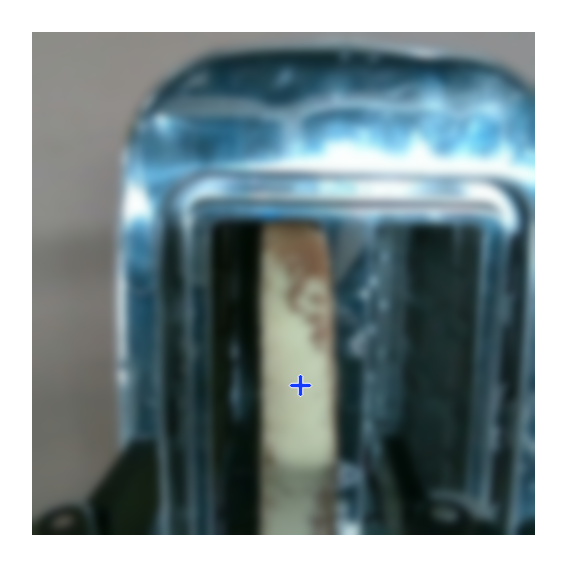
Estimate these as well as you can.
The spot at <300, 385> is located 4.2 cm from the end effector's fingertips.
